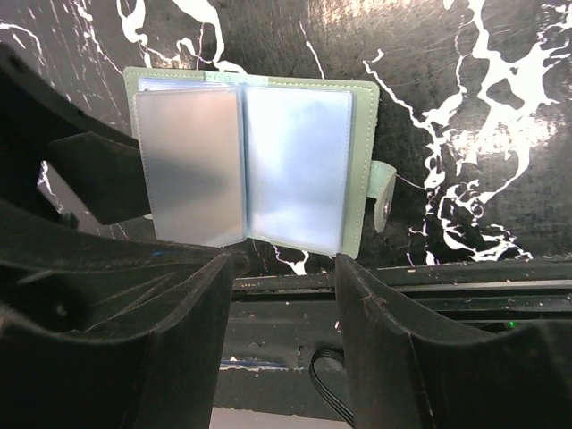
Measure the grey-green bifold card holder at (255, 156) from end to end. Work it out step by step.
Actual size ≈ 13.0 cm
Edges: (141, 154), (394, 171)
Size in pixels = √((394 − 141)² + (171 − 154)²) = 254 px
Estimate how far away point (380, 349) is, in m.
0.081
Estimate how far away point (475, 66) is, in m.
0.162
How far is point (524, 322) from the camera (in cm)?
20.0
